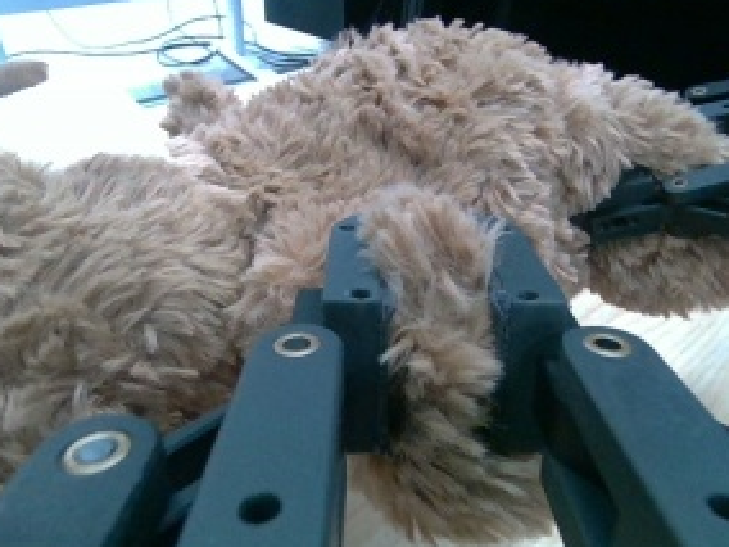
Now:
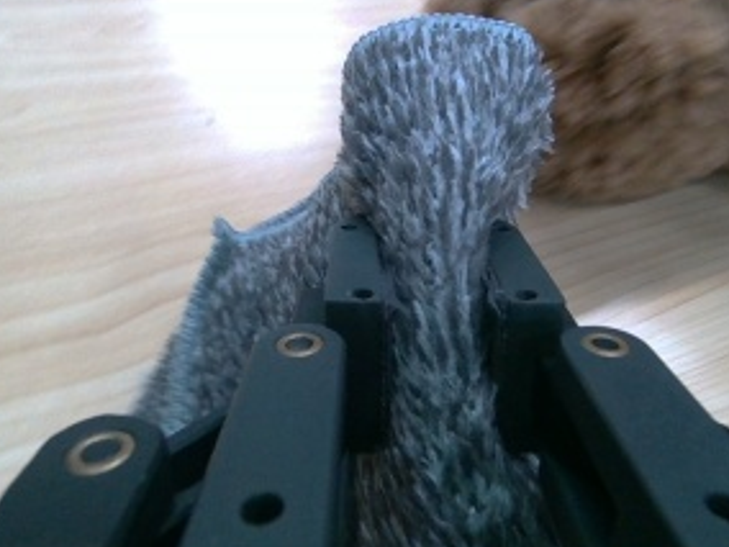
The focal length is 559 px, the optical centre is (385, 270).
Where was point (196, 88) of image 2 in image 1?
out of view
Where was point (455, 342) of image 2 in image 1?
moved
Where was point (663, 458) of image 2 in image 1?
on the gripper
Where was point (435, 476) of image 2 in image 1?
moved
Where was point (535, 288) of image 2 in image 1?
on the gripper
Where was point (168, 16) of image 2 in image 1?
out of view
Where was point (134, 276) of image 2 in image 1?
out of view
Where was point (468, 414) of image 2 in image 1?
moved
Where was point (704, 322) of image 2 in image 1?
out of view
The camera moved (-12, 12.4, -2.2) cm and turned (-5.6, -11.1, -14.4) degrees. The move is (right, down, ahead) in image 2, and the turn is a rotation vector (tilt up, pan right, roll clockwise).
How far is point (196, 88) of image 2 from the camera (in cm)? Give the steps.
Same point in image 1: out of view, so can't triangulate
Estimated depth ≈ 26.2 cm
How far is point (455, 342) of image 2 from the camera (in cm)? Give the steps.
Same point in image 1: it moved, so can't triangulate
Estimated depth ≈ 8.7 cm
